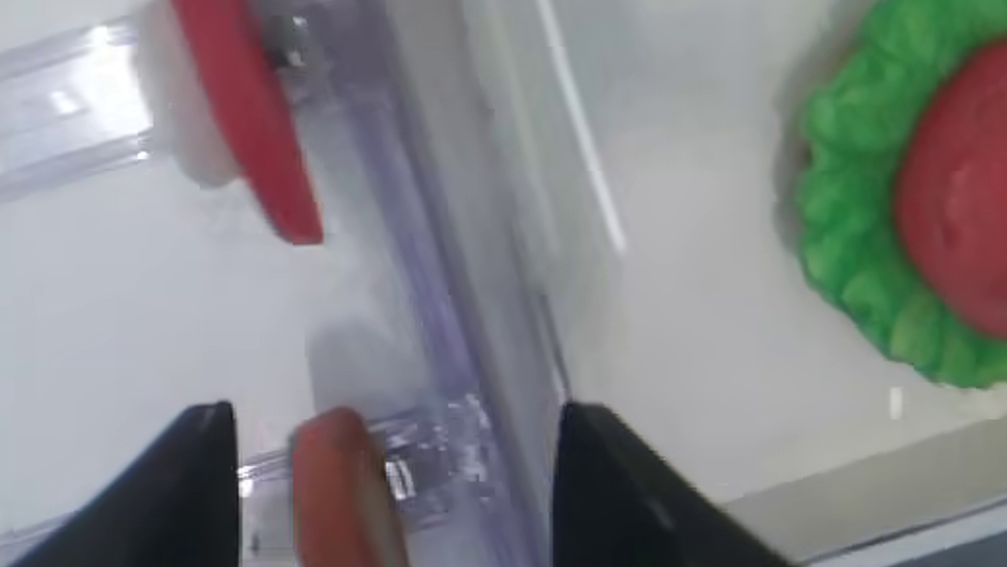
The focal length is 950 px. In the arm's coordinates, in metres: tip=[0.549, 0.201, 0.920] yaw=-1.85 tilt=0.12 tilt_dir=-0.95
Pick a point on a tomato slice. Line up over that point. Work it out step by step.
Tomato slice: at (953, 171)
Spot straight below the gripper: (349, 183)
Gap right in the picture ≈ 0.146 m
Gap up in the picture ≈ 0.006 m
Picture right, in the arm's axes = (cos(yaw), sin(yaw)) = (cos(-1.85), sin(-1.85)) = (-0.276, -0.961)
Picture up, in the arm's axes = (-sin(yaw), cos(yaw)) = (0.961, -0.276)
Move = gap right · picture right + gap up · picture up = 0.146 · (-0.276, -0.961) + 0.006 · (0.961, -0.276) = (-0.035, -0.142) m
Target = tip + move = (0.549, 0.201) + (-0.035, -0.142) = (0.514, 0.059) m
Distance to move = √((-0.035)² + (-0.142)²) = 0.146 m
Lined up before the move (within 0.02 m)? 0.146 ≥ 0.02, so no
